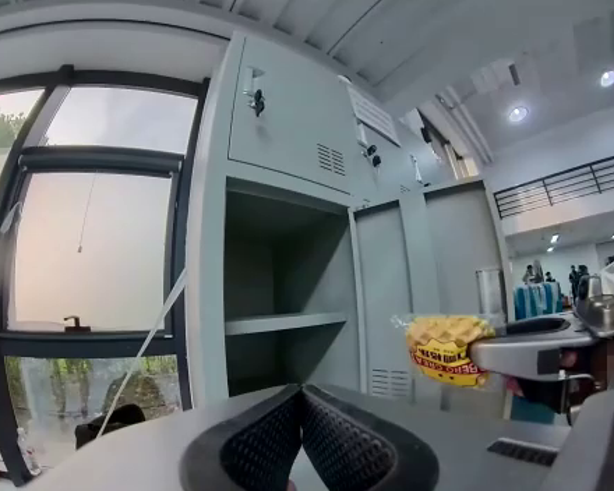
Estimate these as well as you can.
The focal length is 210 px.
> Is the distance from the camera to pixel (383, 136) greater than the distance to the packet at (447, 348)?
yes
> what is distance between the packet at (447, 348) and pixel (180, 389)
Round it. Spell it out.
thirty-seven inches
> From pixel (383, 136), how far is pixel (244, 200)? Round it. Spell it out.
twenty inches
> Along the viewing direction, how far away is pixel (180, 389)? Round it. Spell it out.
twenty-five inches
> Tell me the distance from the viewpoint to pixel (331, 367). Round it. Spell it out.
seventeen inches
> Straight-line distance, pixel (331, 367) to pixel (292, 447)? Round it. Spell it out.
sixteen inches
